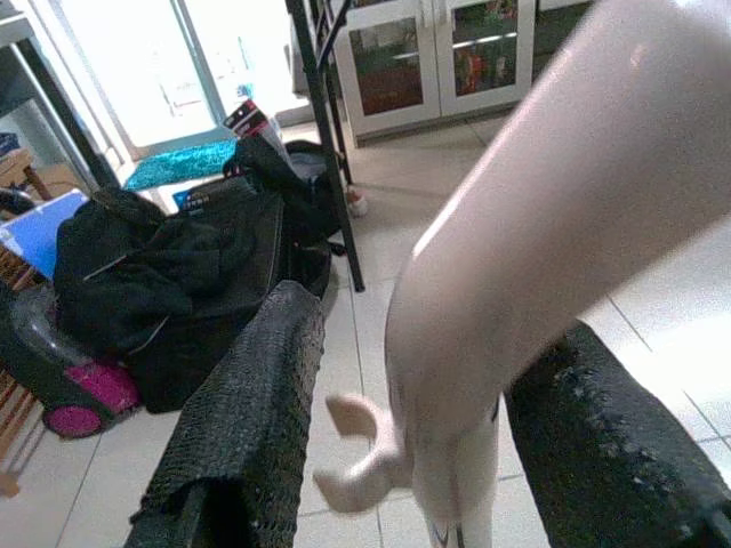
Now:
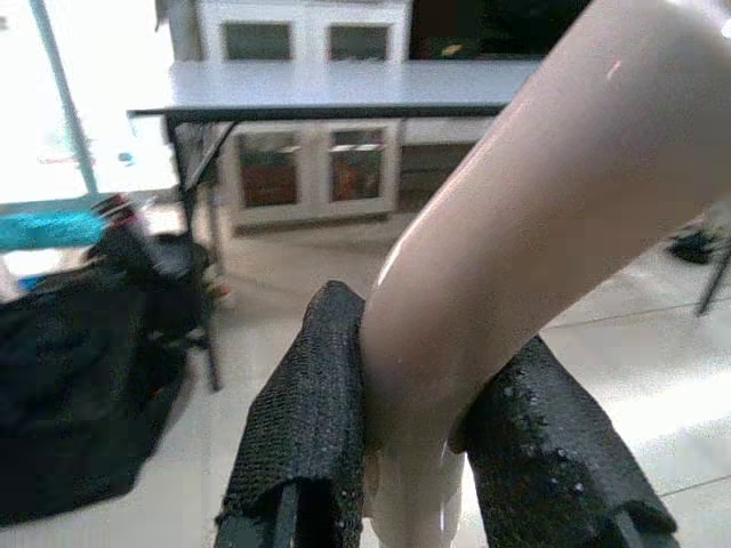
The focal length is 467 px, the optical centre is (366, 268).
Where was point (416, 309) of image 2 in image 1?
moved
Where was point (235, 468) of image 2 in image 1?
on the gripper
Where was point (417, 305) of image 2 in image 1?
moved
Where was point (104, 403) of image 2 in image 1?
[259, 295]
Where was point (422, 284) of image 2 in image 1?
moved
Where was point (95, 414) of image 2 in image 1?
[252, 305]
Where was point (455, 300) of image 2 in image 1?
moved
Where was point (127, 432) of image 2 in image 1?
hidden
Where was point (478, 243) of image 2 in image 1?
moved
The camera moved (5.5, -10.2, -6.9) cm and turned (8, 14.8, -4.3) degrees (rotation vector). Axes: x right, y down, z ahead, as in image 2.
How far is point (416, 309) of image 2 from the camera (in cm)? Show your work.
In image 1: it moved, so can't triangulate
Depth ≈ 6.2 cm
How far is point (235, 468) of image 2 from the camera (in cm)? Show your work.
In image 1: it moves with the camera, so can't triangulate
Depth ≈ 5.6 cm
